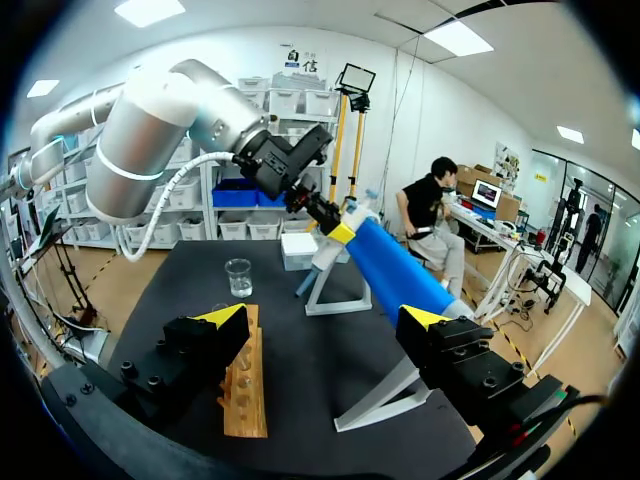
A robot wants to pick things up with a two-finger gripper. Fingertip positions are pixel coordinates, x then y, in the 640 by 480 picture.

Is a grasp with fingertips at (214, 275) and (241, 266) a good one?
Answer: No

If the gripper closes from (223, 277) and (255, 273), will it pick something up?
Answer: Yes

